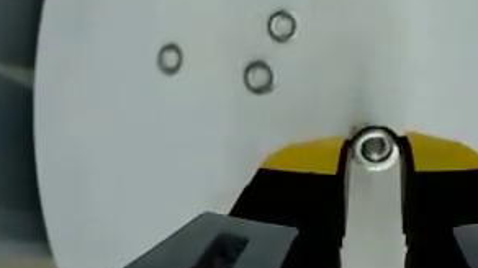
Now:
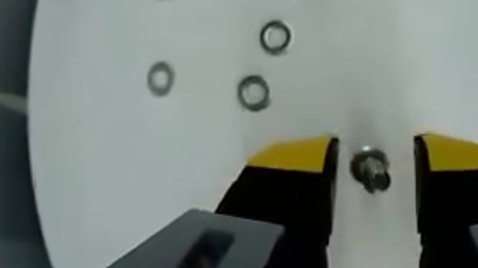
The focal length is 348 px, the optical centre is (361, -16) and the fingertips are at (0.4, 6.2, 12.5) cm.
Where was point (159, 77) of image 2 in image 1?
[169, 57]
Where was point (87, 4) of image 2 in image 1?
out of view
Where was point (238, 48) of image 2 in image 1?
[245, 34]
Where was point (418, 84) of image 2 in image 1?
[414, 80]
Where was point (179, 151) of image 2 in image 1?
[184, 127]
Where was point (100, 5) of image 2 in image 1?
out of view
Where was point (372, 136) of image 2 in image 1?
[369, 126]
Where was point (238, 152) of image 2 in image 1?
[241, 132]
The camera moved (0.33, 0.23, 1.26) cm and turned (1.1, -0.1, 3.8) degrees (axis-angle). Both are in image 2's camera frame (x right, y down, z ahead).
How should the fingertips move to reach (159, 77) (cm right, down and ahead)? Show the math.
Same point in image 1: (169, 57)
Lens distortion: too large to triangulate
Estimated depth ≈ 17.3 cm
Right of the camera ≈ -11.8 cm
Down from the camera ≈ 5.4 cm
From the fingertips = (right, down, depth) - fingertips = (-11.8, 5.4, 17.3) - (0.4, 6.2, 12.5) = (-12.2, -0.8, 4.8) cm
Between the fingers? no
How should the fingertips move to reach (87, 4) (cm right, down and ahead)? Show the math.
Same point in image 1: out of view, so can't triangulate
Estimated depth ≈ 18.9 cm
Right of the camera ≈ -19.3 cm
Down from the camera ≈ 1.4 cm
From the fingertips = (right, down, depth) - fingertips = (-19.3, 1.4, 18.9) - (0.4, 6.2, 12.5) = (-19.7, -4.8, 6.4) cm
Between the fingers? no
